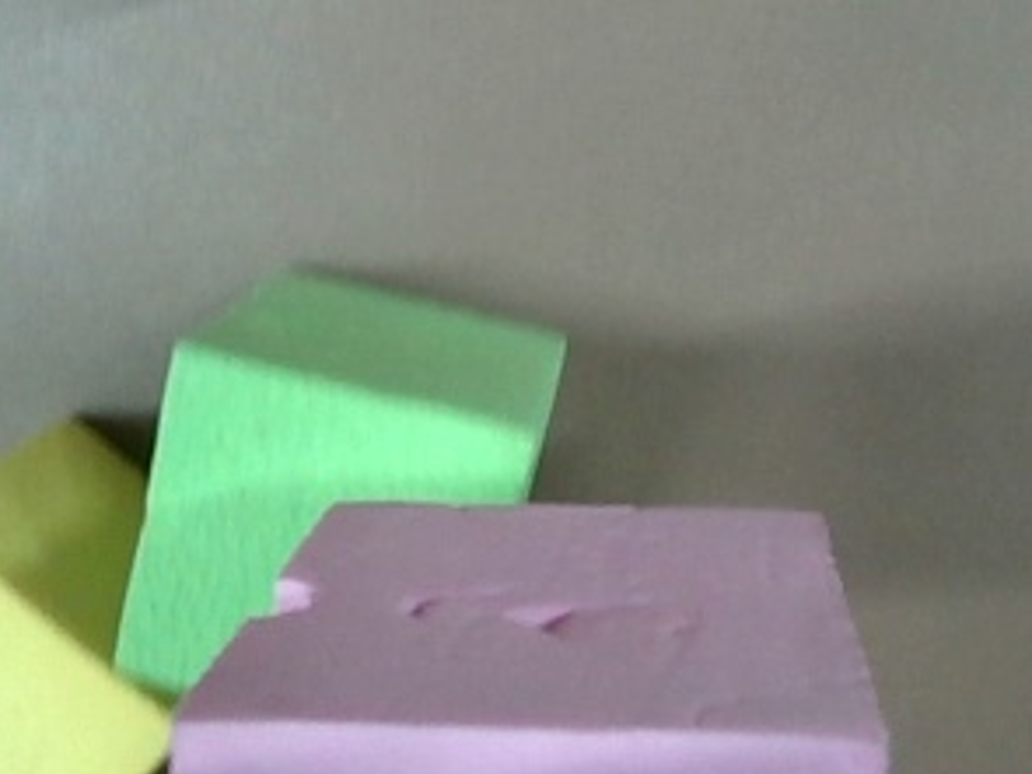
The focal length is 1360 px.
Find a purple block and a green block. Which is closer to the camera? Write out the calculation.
Purple block: at (529, 737), depth ~ 11.7 cm
Green block: at (327, 390), depth ~ 21.8 cm
Depths: 11.7 < 21.8
Closer: purple block
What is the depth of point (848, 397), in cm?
27.4
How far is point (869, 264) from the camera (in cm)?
26.9
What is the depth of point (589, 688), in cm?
12.6
